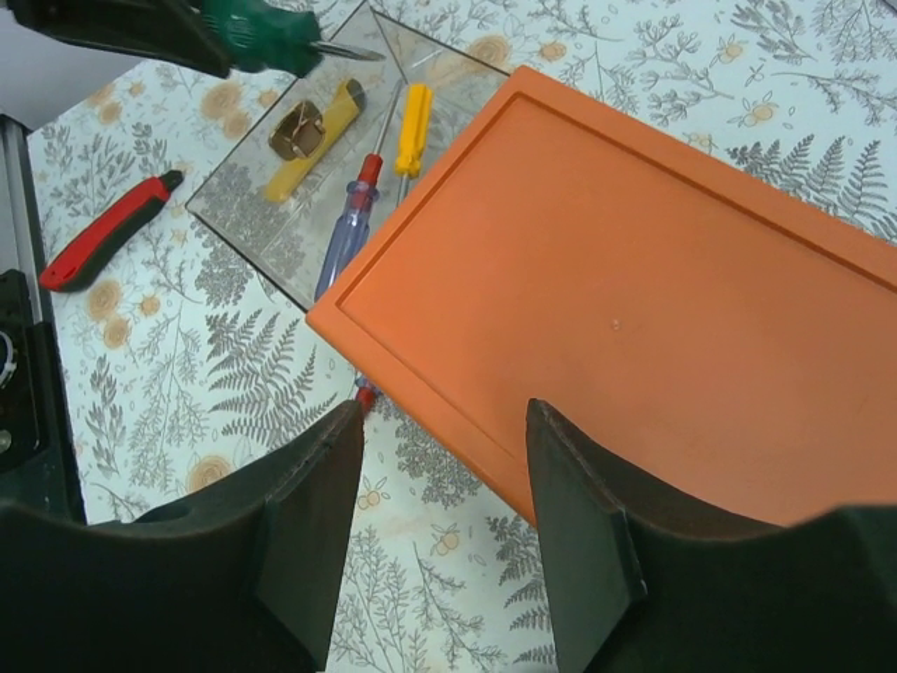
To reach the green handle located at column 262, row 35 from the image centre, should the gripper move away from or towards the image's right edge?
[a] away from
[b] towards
a
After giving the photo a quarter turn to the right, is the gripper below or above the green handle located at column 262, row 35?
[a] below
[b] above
a
